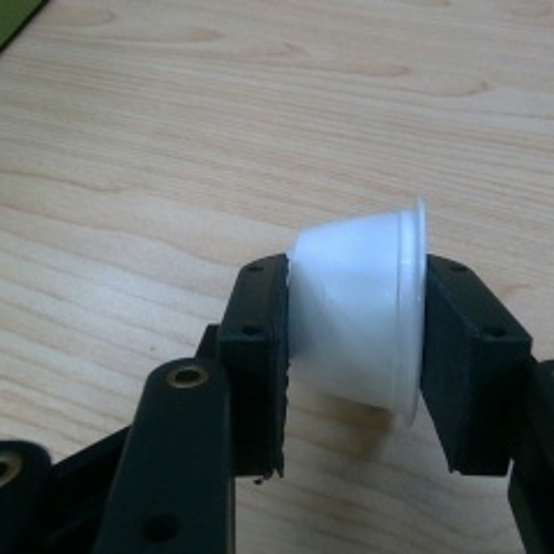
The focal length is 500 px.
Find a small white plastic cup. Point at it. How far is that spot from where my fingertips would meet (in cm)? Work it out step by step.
Where the fingertips would meet: pixel (341, 305), depth ≈ 11.2 cm
Small white plastic cup: pixel (354, 257), depth ≈ 9.6 cm
Forward = object depth − fingertip depth = 9.6 − 11.2 = -1.6 cm
Right of the fingertips ≈ 0.1 cm
Down from the fingertips ≈ -1.0 cm
Distance = √(forward² + right² + down²) = √((-1.6)² + 0.1² + (-1.0)²) = 1.9 cm
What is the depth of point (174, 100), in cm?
19.7
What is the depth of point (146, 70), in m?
0.206
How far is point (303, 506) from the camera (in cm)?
12.1
